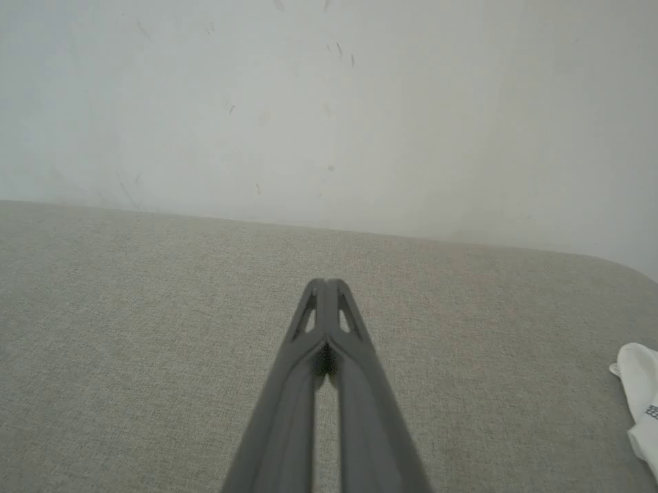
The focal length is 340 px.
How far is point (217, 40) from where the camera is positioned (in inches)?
18.40

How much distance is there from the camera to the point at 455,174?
518mm

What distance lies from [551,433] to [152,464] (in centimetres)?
25.2

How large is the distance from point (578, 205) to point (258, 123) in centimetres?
50.7

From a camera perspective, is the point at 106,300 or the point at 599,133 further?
the point at 599,133

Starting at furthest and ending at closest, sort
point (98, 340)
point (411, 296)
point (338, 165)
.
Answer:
1. point (338, 165)
2. point (411, 296)
3. point (98, 340)

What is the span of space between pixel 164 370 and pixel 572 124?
0.56 meters

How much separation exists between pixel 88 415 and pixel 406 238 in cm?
36.7

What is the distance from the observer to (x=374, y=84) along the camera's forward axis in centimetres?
46.6

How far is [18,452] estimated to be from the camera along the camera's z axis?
0.642 ft

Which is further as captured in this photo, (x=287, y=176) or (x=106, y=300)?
(x=287, y=176)

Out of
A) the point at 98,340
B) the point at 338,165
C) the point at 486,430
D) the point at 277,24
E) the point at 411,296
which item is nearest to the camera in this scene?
the point at 486,430

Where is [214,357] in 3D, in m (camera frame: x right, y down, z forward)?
(-0.088, 0.085, 0.257)

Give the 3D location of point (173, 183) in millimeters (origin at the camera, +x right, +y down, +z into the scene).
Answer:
(-282, -114, 611)

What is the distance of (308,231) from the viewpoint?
440 millimetres

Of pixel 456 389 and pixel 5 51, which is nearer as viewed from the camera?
pixel 456 389

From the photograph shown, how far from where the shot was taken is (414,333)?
29.0 cm

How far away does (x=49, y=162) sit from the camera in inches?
24.98

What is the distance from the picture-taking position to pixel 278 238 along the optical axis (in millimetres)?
418

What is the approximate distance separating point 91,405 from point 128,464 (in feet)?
0.18

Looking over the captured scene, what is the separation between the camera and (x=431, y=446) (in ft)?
0.69

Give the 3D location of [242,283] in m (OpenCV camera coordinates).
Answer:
(-0.085, 0.037, 0.333)

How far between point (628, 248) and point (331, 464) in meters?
0.60
